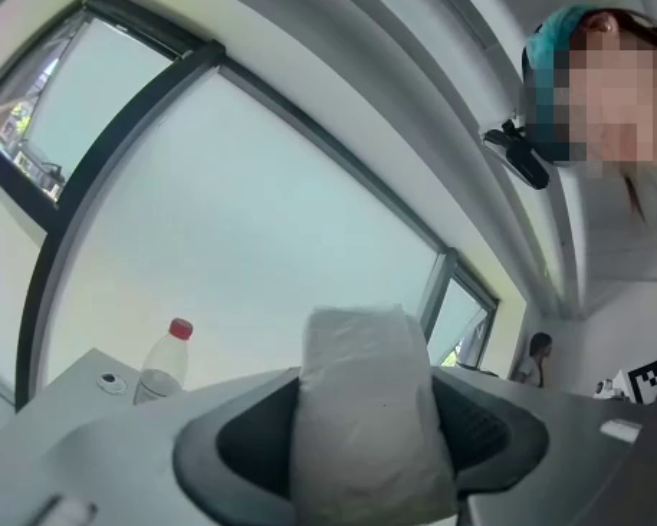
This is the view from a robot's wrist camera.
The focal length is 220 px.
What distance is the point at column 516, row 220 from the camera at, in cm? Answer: About 101.3 cm
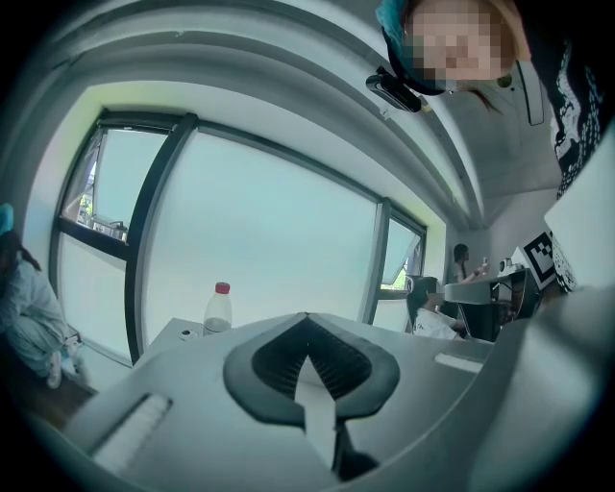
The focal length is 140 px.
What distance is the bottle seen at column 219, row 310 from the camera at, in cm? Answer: About 26.6 cm
